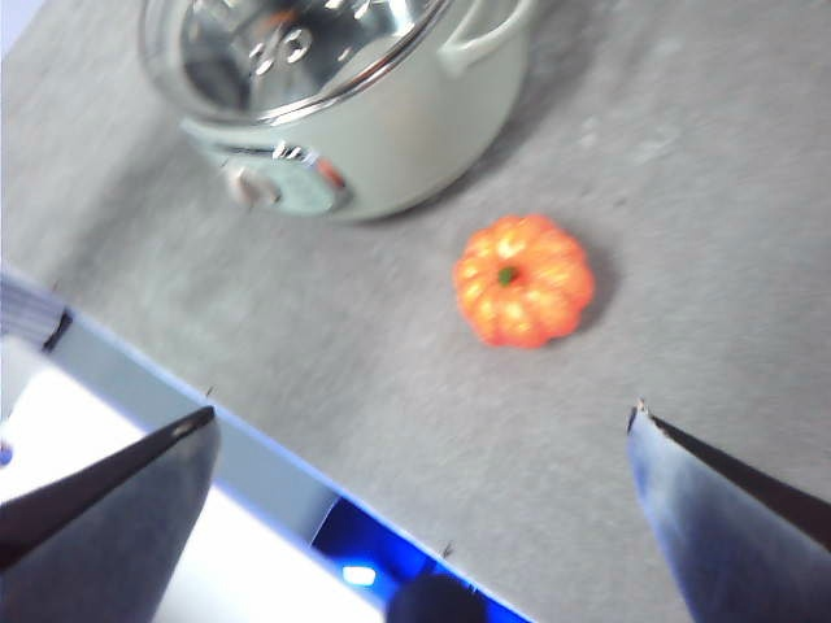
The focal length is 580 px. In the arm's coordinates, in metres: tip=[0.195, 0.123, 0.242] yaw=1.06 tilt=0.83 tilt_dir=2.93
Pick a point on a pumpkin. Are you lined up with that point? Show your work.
Pumpkin: at (523, 279)
Going straight down, the gripper lands at: (545, 512)
Error right in the image ≈ 0.003 m
Error up in the image ≈ 0.121 m
Image right, in the arm's axes = (cos(yaw), sin(yaw)) = (cos(1.06), sin(1.06)) = (0.489, 0.872)
Image up, in the arm's axes = (-sin(yaw), cos(yaw)) = (-0.872, 0.489)
Move = error right * image right + error up * image up = 0.003 * (0.489, 0.872) + 0.121 * (-0.872, 0.489) = (-0.104, 0.062) m
Goal = tip + move = (0.195, 0.123) + (-0.104, 0.062) = (0.091, 0.185) m
Distance to move = sqrt((-0.104)^2 + 0.062^2) = 0.121 m
Lined up (within 0.02 m)? 0.121 >= 0.02, so no
